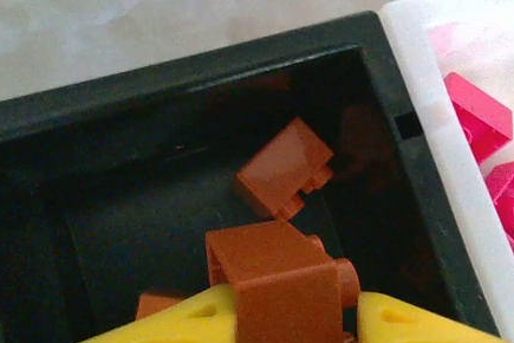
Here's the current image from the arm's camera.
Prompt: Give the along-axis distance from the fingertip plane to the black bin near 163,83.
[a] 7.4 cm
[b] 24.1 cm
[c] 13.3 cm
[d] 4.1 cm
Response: d

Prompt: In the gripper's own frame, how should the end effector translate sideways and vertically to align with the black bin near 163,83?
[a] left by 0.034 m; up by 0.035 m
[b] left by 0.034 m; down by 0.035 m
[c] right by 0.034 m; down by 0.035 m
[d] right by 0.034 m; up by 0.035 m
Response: a

